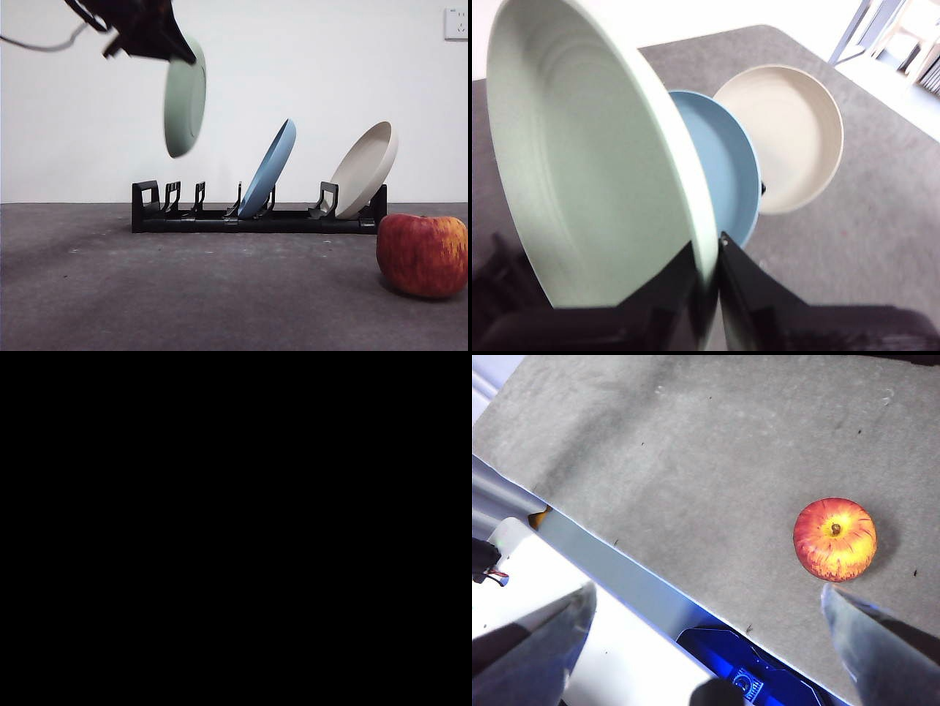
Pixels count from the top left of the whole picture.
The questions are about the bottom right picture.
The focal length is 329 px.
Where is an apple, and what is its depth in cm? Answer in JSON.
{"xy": [835, 538], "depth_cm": 27.4}
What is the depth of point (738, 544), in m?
0.376
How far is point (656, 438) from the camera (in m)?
0.495
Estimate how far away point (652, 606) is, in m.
1.286
